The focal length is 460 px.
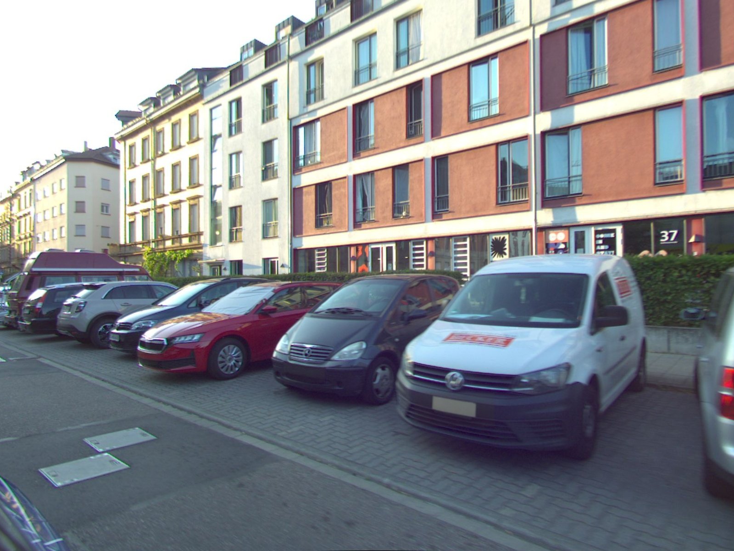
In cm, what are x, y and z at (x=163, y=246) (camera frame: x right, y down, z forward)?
(-1682, -231, 3833)

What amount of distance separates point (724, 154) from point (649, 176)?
197 cm

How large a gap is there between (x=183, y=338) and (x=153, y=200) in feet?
120

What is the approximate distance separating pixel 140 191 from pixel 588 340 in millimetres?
44354

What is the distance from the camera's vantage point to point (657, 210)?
559 inches

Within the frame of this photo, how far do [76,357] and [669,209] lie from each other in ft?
53.9

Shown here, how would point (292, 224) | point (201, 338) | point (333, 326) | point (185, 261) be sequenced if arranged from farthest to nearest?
point (185, 261), point (292, 224), point (201, 338), point (333, 326)

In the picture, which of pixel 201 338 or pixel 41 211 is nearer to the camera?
pixel 201 338

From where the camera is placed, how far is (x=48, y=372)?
8.21 m

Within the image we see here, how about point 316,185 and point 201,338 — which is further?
point 316,185

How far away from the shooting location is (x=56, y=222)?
59.2 meters

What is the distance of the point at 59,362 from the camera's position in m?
9.32

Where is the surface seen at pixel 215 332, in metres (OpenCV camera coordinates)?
(-2.29, 0.84, 7.01)

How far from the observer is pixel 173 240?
1464 inches

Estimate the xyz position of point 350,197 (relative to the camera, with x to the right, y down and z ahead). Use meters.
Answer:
(-0.82, -3.88, 23.51)

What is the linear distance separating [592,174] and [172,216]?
32.0 metres

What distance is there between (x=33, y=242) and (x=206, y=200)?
159 feet

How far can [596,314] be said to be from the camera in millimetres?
5118

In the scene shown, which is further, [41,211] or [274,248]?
[41,211]

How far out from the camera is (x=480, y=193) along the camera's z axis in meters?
18.4

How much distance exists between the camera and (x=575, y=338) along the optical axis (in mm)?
3790

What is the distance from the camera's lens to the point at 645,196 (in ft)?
47.4

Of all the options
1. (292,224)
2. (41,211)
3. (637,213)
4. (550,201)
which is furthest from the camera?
(41,211)
